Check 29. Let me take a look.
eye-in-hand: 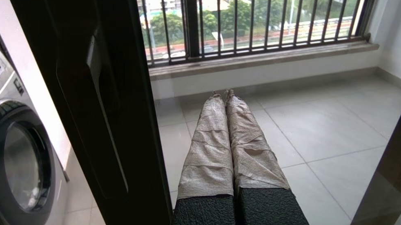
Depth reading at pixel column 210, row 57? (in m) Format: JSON {"value_m": 2.52}
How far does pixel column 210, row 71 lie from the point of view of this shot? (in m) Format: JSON {"value_m": 2.40}
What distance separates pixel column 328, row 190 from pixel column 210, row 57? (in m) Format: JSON {"value_m": 1.54}
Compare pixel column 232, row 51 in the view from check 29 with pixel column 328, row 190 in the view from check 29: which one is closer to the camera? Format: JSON {"value": "pixel column 328, row 190 in the view from check 29"}
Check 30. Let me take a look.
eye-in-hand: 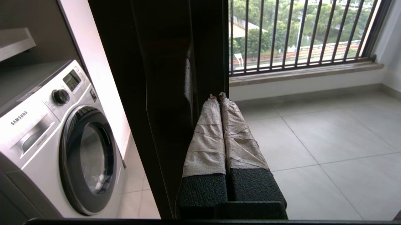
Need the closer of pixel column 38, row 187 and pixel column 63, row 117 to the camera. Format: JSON {"value": "pixel column 38, row 187"}
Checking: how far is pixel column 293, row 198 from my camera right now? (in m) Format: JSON {"value_m": 1.33}
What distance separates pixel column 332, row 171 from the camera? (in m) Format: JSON {"value_m": 1.50}
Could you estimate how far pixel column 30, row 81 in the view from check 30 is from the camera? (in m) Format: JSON {"value_m": 0.73}
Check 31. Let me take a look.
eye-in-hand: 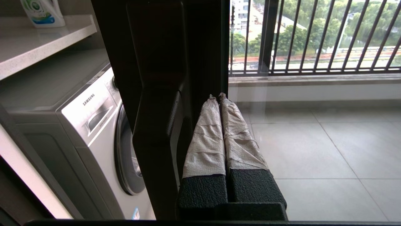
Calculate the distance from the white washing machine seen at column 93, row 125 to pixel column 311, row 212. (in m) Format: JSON {"value_m": 1.33}
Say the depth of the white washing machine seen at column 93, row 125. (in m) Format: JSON {"value_m": 0.64}
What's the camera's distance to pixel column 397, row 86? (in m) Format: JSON {"value_m": 2.15}
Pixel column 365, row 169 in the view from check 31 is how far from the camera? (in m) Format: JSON {"value_m": 1.53}
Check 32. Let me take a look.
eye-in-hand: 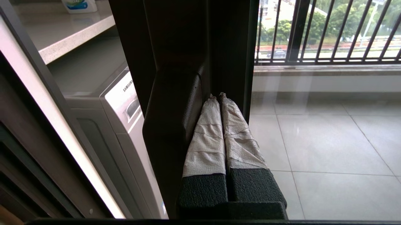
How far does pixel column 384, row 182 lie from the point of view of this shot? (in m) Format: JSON {"value_m": 1.34}
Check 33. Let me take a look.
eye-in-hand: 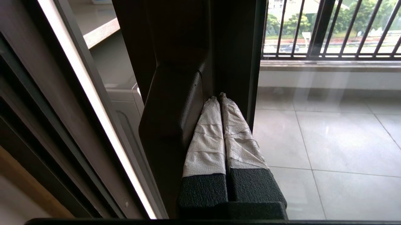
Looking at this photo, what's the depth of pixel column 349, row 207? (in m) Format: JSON {"value_m": 1.20}
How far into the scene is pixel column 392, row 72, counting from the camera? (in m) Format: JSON {"value_m": 1.90}
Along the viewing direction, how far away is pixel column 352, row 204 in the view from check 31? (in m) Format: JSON {"value_m": 1.30}
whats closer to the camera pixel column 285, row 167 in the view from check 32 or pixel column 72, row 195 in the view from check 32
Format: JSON {"value": "pixel column 72, row 195 in the view from check 32"}
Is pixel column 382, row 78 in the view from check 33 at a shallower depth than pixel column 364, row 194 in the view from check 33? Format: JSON {"value": false}
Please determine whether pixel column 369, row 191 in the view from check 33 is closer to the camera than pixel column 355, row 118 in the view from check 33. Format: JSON {"value": true}
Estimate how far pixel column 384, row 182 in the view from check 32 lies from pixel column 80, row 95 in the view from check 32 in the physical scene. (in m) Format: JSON {"value_m": 1.80}
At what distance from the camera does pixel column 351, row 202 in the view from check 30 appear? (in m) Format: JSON {"value_m": 1.28}
